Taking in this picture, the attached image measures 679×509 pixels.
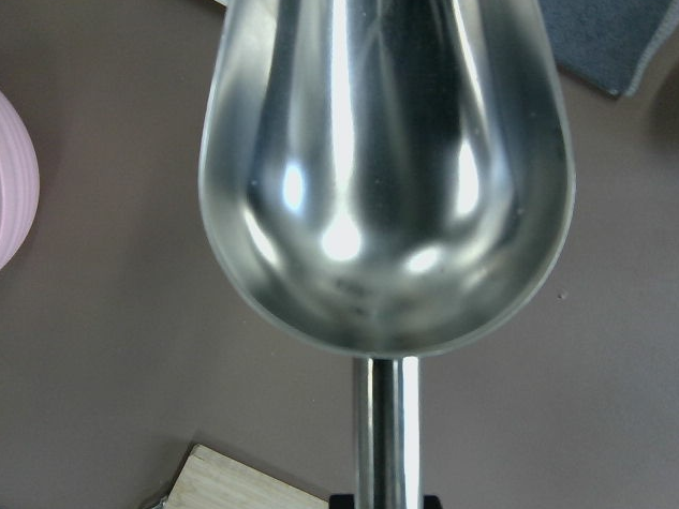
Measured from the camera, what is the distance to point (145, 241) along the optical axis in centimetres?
40.8

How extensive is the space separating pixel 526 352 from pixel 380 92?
337 millimetres

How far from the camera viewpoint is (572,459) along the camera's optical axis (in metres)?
0.43

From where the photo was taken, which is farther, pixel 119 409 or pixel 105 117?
pixel 119 409

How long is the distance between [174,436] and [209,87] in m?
0.31

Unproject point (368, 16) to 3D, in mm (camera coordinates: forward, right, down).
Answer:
(135, 8, -65)

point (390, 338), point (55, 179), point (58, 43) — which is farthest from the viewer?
point (55, 179)

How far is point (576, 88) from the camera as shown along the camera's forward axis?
35.8cm

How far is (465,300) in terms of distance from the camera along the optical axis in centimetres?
13.5

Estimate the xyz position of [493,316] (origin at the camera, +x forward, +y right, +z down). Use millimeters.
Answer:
(135, 42, 17)

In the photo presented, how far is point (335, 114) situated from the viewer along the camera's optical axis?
0.449 ft

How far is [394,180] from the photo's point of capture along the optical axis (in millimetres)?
135

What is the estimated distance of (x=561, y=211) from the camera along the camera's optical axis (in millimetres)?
148

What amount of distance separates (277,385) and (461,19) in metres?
0.36

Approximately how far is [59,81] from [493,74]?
0.36 meters

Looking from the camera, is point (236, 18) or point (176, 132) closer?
point (236, 18)

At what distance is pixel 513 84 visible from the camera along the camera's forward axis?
0.491 ft

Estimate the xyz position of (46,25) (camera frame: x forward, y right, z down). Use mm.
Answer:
(370, -219, -172)

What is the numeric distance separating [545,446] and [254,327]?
274 mm

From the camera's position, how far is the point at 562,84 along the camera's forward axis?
1.175ft

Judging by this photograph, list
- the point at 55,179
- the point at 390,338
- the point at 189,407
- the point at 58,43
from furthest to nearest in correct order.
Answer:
the point at 189,407
the point at 55,179
the point at 58,43
the point at 390,338

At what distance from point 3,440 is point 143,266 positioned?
23.2 centimetres
